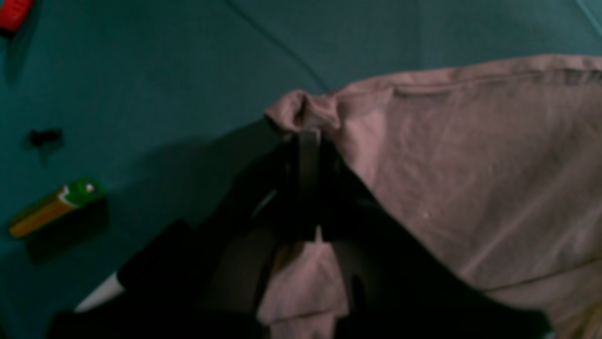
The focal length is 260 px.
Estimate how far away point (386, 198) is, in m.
0.157
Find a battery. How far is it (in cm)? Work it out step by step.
Position in the image: (80, 192)
Endpoints: (48, 195), (60, 217)
Size in pixels = √((60 − 48)² + (217 − 195)²) = 25 px
Actual size ≈ 1.3 cm
Depth = focal length × actual size / size in pixels = 260 × 1.3 / 25 = 13.5 cm
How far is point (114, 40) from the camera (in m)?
0.137
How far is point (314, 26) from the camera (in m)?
0.145
